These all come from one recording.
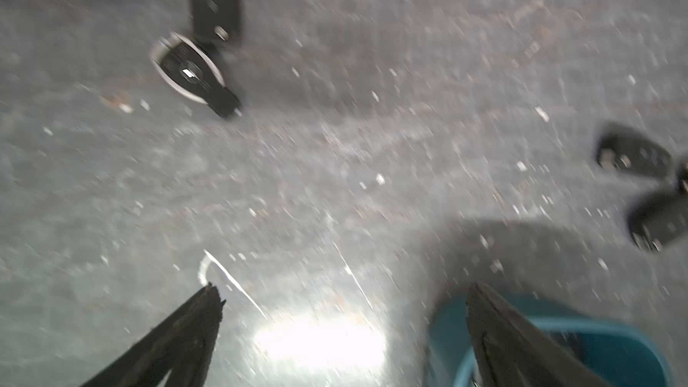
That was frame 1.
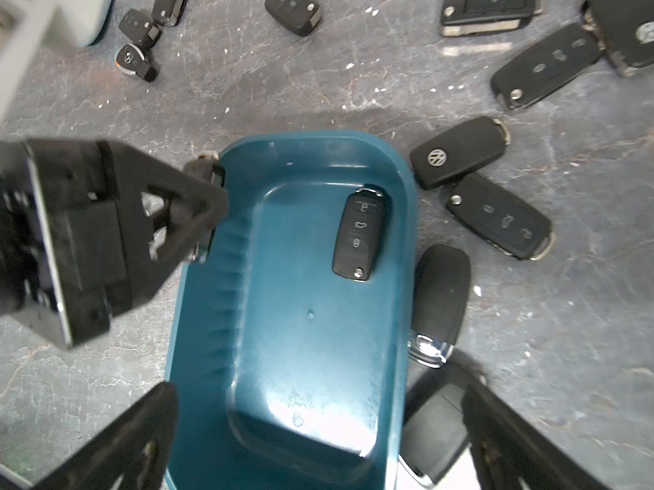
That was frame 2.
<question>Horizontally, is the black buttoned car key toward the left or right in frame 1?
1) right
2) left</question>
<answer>1</answer>
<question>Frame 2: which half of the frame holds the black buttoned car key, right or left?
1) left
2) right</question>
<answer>2</answer>
